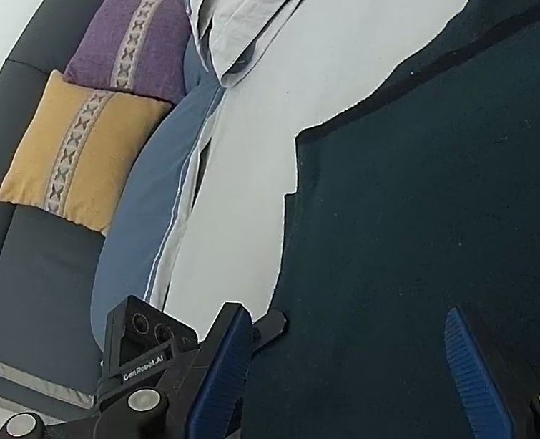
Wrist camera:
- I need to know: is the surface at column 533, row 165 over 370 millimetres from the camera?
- No
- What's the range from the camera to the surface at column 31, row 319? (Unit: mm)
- ~1257 millimetres
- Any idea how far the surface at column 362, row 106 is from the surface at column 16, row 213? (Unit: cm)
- ~134.1 centimetres
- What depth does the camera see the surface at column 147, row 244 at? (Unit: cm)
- ~97.7 centimetres
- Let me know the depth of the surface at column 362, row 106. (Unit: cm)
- ~31.1 centimetres
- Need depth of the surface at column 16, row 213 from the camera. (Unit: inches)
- ~50.8 inches
